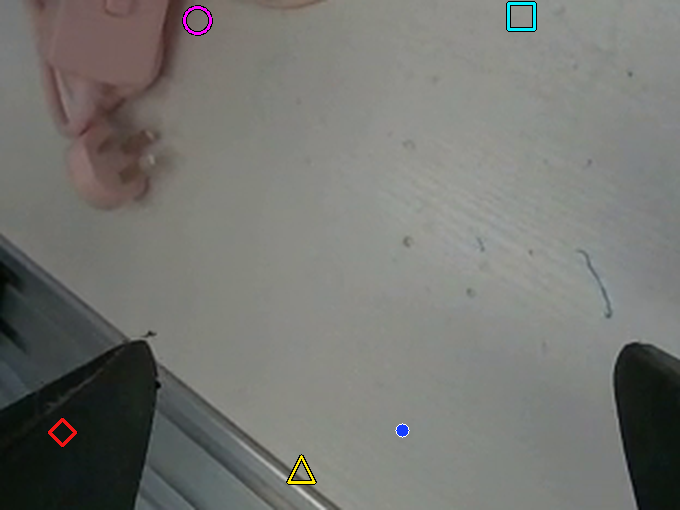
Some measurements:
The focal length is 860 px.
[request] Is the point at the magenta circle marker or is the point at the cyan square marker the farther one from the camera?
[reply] the point at the magenta circle marker
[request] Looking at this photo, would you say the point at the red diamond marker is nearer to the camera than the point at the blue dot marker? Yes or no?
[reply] yes
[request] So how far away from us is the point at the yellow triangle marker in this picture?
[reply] 361 mm
